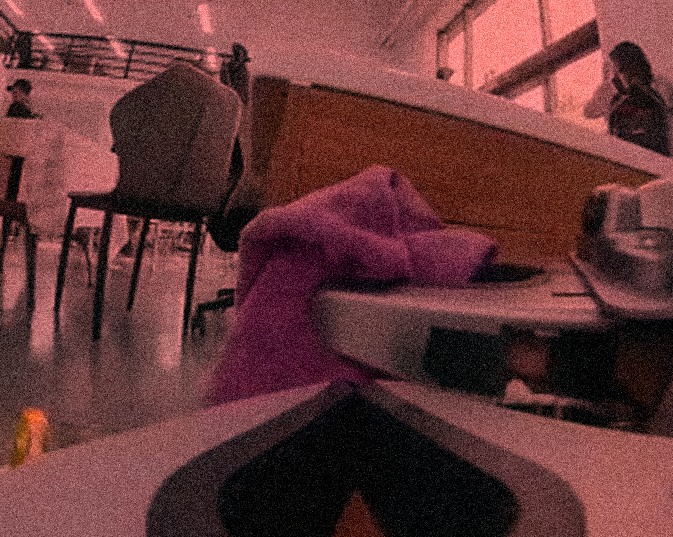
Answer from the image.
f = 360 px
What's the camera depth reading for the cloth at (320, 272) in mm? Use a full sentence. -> The cloth at (320, 272) is at a depth of 144 mm.
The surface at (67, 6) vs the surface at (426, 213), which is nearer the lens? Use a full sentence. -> Comparing the surface at (67, 6) and the surface at (426, 213), the smaller distance from the camera belongs to the surface at (426, 213).
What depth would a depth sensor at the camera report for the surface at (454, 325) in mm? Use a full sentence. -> The surface at (454, 325) lies at roughly 108 mm from the camera.
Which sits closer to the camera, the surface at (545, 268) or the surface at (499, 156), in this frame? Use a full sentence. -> Between the surface at (545, 268) and the surface at (499, 156), the one that comes first in depth is the surface at (545, 268).
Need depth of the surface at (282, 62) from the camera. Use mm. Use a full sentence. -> Judging by eye, the surface at (282, 62) is 194 mm from the camera.
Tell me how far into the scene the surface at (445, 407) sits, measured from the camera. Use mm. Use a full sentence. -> Relative to the camera, the surface at (445, 407) sits at a depth of 93 mm.
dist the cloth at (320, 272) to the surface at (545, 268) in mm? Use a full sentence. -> A straight line from the cloth at (320, 272) to the surface at (545, 268) would be 95 mm long.
